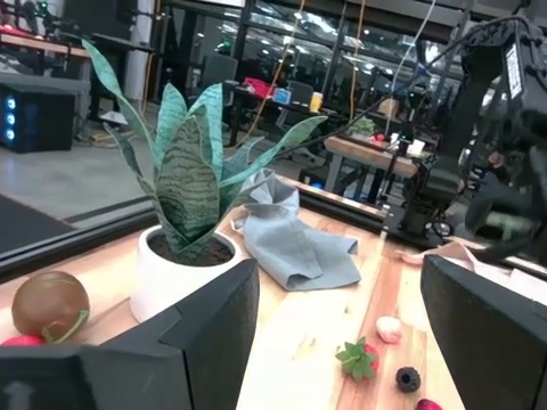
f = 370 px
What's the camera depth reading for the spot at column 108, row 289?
~39.5 cm

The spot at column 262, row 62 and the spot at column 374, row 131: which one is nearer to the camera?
The spot at column 374, row 131

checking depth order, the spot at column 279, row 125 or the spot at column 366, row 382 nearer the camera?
The spot at column 366, row 382

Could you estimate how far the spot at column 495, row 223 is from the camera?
~33.3 cm

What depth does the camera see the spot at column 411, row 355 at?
~39.4 cm

